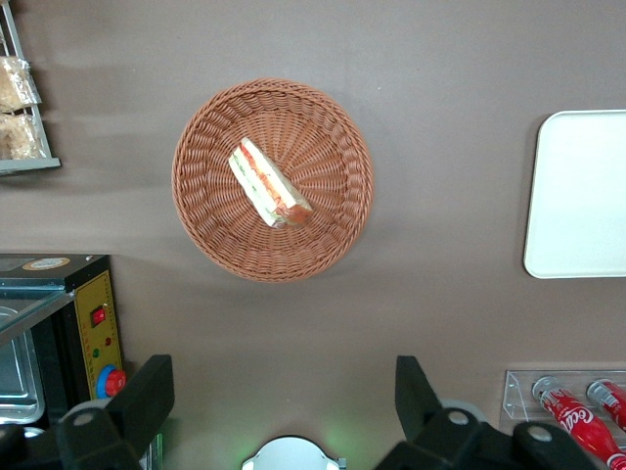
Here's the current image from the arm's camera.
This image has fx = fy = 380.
the sandwich at (266, 183) in-plane gripper correction (millimeters; positive means left and down):
(51, -69)
TCP approach distance the sandwich at (266, 183) (millimeters):
360
